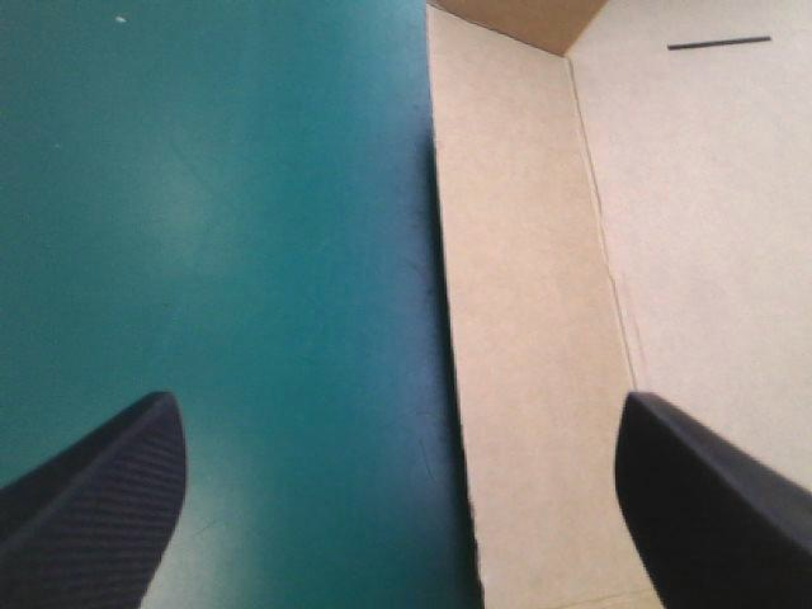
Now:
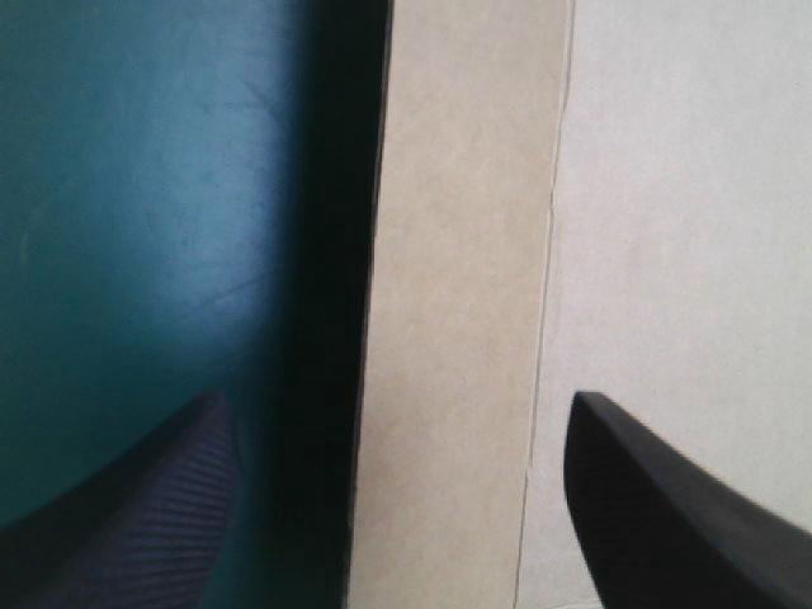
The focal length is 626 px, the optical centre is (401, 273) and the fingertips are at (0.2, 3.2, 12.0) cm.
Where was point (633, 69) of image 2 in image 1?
[650, 176]
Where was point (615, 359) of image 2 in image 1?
[708, 373]
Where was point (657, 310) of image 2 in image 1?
[735, 330]
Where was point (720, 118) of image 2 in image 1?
[742, 184]
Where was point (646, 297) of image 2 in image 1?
[719, 322]
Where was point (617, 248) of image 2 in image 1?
[678, 291]
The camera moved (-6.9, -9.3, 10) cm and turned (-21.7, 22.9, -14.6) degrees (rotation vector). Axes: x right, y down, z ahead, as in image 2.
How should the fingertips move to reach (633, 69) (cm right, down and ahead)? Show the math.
Match in image 1: (650, 176)
Lens distortion: small
With the camera's turn undone = (650, 176) rotated by (21.7, -22.9, 14.6) degrees = (449, -35)
Parallax in x = 449 - 633 = -184 px
Pixels from centre = 449 - 401 = 48 px
Depth = (focal length × move right - pixels from centre × move ahead) / parallax = (626 × (-6.9) - 48 × 10) / (-184) = (-4319.4 - 480) / (-184) = -4799.4 / (-184) = 26.1 cm
Right of the camera = (x - centre x) × depth / focal length = (633 - 401) × 26.1 / 626 = 9.7 cm
Down from the camera = (y - centre y) × depth / focal length = (69 - 273) × 26.1 / 626 = -8.5 cm
From the fingertips = (right, down, depth) - fingertips = (9.7, -8.5, 26.1) - (0.2, 3.2, 12.0) = (9.5, -11.7, 14.1) cm
Would the fingertips close on that exact spot? no
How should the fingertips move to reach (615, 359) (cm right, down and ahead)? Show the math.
Match in image 1: (708, 373)
Lens distortion: small
With the camera's turn undone = (708, 373) rotated by (21.7, -22.9, 14.6) degrees = (434, 171)
Parallax in y = 171 - 359 = -188 px
Pixels from centre = 171 - 273 = -102 px
Depth = (focal length × move down - pixels from centre × move ahead) / parallax = (626 × (-9.3) - (-102) × 10) / (-188) = (-5821.8 - (-1020)) / (-188) = -4801.8 / (-188) = 25.5 cm
Right of the camera = (x - centre x) × depth / focal length = (615 - 401) × 25.5 / 626 = 8.7 cm
Down from the camera = (y - centre y) × depth / focal length = (359 - 273) × 25.5 / 626 = 3.5 cm
From the fingertips = (right, down, depth) - fingertips = (8.7, 3.5, 25.5) - (0.2, 3.2, 12.0) = (8.5, 0.3, 13.5) cm
Would the fingertips close on that exact spot? no
